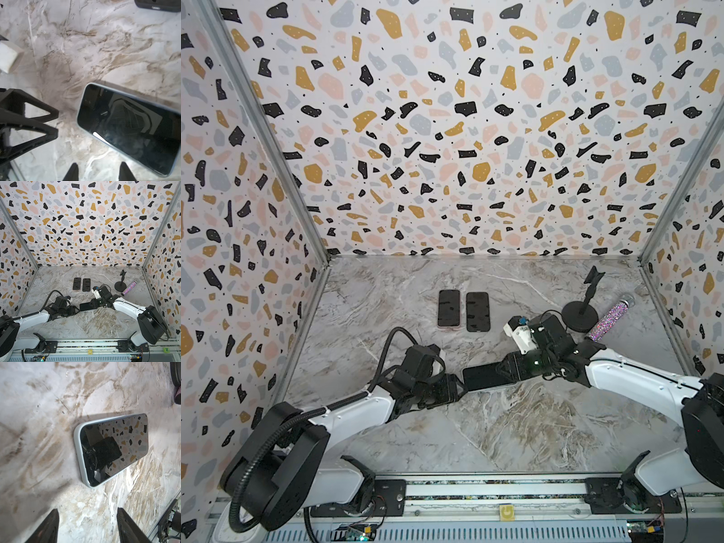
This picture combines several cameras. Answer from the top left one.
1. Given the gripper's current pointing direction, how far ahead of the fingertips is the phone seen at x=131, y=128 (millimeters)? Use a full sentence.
The approach-axis offset between the TCP and the phone seen at x=131, y=128 is 68 mm.
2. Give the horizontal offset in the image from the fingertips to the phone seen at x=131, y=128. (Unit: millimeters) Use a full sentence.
The off-center distance of the phone seen at x=131, y=128 from the gripper centerline is 44 mm right.
